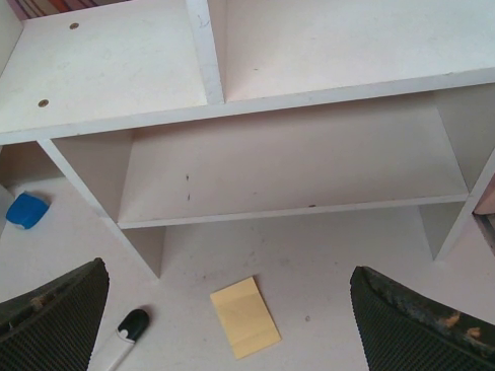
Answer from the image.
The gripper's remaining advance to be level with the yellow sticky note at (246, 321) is 4in.
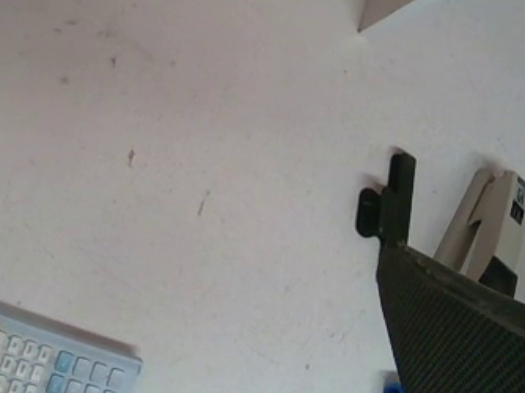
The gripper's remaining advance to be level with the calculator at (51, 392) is 2in.
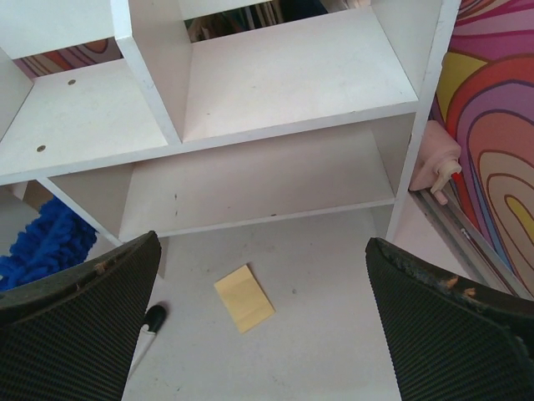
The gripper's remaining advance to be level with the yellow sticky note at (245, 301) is 4in.
